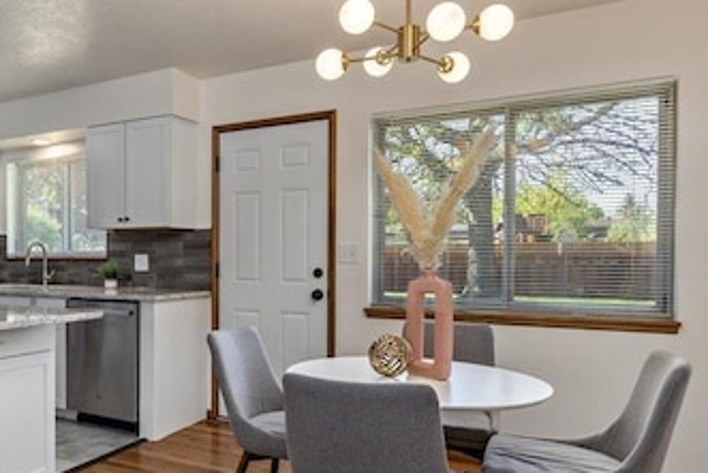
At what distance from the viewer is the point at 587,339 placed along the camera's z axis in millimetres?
3395

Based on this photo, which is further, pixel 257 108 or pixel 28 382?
pixel 257 108

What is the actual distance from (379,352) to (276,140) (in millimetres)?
2184

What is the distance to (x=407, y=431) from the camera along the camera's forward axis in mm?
1535

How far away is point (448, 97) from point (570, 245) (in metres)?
1.03

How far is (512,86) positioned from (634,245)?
1.02 m

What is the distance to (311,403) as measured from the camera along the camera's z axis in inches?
61.7

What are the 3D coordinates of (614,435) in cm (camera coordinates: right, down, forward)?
(89, 71, 239)

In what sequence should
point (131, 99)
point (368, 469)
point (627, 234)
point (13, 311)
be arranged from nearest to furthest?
point (368, 469)
point (13, 311)
point (627, 234)
point (131, 99)

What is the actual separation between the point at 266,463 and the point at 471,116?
2.27 metres

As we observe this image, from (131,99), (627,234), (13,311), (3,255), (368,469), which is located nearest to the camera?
(368,469)

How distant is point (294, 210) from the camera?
400cm

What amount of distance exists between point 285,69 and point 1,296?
2.67 metres

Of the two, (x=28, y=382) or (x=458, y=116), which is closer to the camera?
(x=28, y=382)

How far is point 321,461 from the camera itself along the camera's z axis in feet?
5.23

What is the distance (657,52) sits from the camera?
335cm

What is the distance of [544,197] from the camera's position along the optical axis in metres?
3.54

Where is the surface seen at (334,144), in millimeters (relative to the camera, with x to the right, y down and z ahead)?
(-152, -577, 3894)

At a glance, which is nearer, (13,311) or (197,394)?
(13,311)

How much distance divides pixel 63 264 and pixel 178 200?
4.99 feet

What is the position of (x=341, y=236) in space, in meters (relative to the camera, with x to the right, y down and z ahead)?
(-0.11, 0.00, 3.88)

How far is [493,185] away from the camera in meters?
3.62

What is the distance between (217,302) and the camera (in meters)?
4.19
